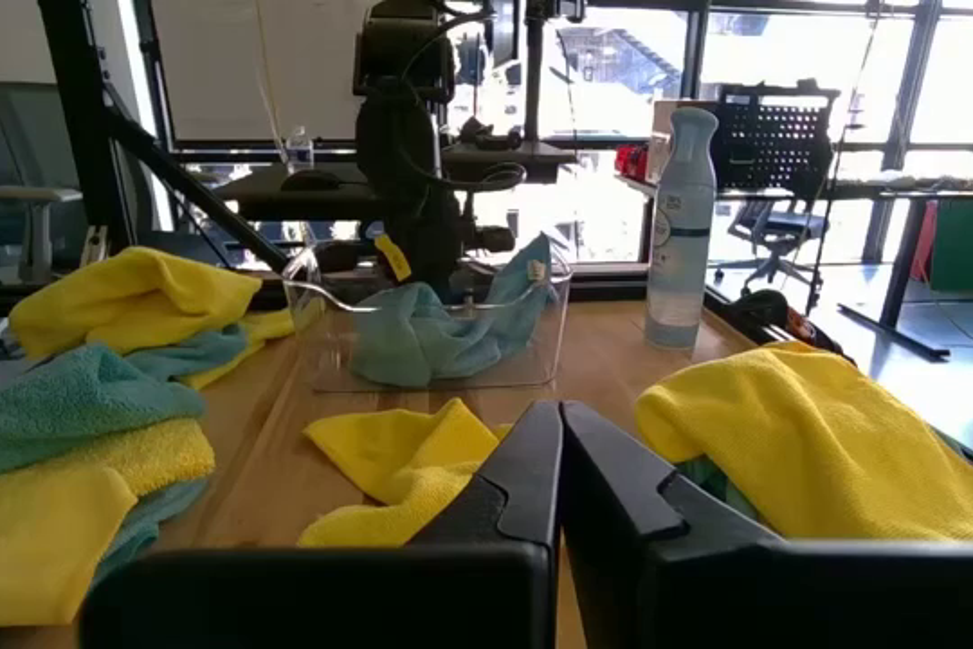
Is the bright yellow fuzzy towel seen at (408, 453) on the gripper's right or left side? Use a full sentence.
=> The bright yellow fuzzy towel seen at (408, 453) lies to the gripper's left.
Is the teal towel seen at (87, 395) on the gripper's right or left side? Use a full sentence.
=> The teal towel seen at (87, 395) lies to the gripper's left.
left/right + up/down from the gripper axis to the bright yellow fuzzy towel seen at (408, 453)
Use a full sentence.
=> The alignment correction needed for the bright yellow fuzzy towel seen at (408, 453) in the gripper's frame is 8.2 centimeters left and 17.6 centimeters down.
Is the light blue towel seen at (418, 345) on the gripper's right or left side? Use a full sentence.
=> The light blue towel seen at (418, 345) lies to the gripper's left.
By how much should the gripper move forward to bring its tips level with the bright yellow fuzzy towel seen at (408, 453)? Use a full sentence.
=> The gripper's remaining advance to be level with the bright yellow fuzzy towel seen at (408, 453) is 26.3 centimeters.
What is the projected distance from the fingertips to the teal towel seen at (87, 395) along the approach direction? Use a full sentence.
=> The approach-axis offset between the TCP and the teal towel seen at (87, 395) is 19.6 centimeters.
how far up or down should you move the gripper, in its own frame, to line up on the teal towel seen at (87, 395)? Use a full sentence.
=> In the gripper's own frame, the vertical correction needed to align with the teal towel seen at (87, 395) is 9.6 centimeters down.
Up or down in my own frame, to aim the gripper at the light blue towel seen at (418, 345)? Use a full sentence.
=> In the gripper frame, the vertical direction toward the light blue towel seen at (418, 345) is down.
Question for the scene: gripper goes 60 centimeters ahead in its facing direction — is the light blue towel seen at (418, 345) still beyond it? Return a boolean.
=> False
